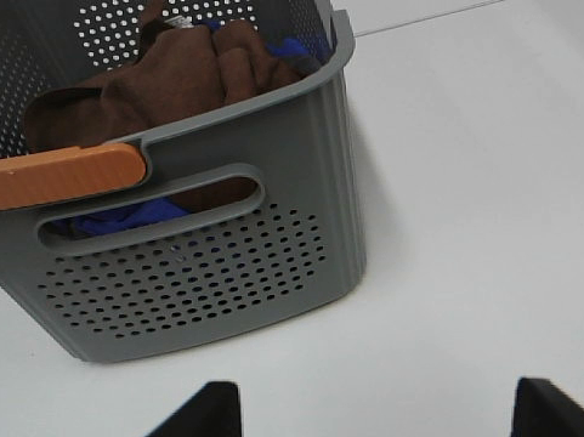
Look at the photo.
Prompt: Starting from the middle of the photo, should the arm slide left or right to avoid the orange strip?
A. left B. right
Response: B.

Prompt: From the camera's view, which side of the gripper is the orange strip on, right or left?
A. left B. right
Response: A.

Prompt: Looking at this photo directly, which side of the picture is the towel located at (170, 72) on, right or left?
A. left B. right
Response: A.

